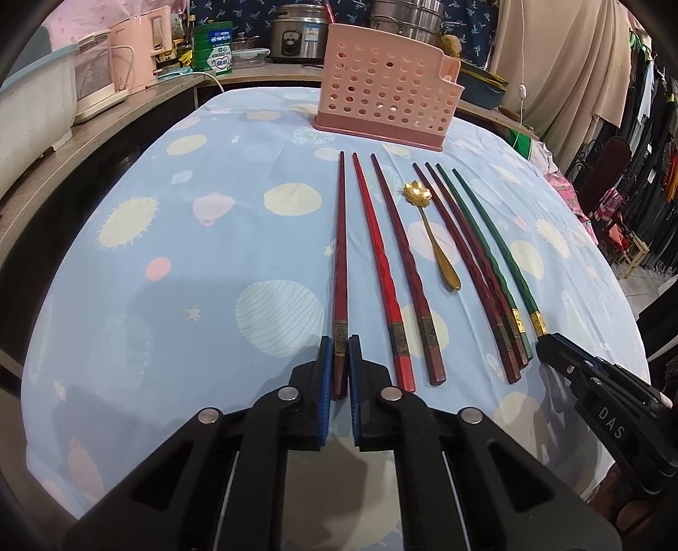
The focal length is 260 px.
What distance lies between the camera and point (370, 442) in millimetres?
65

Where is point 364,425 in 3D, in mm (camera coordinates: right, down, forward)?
(7, 45, 69)

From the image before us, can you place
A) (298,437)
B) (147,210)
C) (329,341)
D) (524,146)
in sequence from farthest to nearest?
(524,146) > (147,210) > (329,341) > (298,437)

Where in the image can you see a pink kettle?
(140, 46)

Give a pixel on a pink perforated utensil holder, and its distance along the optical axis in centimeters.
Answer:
[388, 85], 24.9 centimeters

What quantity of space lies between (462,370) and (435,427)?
7.9cm

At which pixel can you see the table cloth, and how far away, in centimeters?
[190,276], 14.1 centimeters

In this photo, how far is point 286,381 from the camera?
11.4 centimetres

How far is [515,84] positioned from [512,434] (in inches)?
55.06

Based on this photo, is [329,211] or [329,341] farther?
[329,211]

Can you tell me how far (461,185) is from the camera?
260mm

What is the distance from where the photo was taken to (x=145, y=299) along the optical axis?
125mm

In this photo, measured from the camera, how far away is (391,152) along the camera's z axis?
0.910 ft

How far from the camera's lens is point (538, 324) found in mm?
151

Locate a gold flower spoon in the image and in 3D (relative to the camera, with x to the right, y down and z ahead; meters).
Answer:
[428, 224], at (0.073, -0.042, 0.204)

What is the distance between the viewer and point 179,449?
0.165ft

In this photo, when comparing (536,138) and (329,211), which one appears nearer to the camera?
(329,211)

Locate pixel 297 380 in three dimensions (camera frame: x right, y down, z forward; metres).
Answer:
(-0.016, 0.039, 0.090)

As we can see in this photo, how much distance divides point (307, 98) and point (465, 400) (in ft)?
1.614

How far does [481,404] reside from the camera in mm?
116

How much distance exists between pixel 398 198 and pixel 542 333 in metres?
0.165
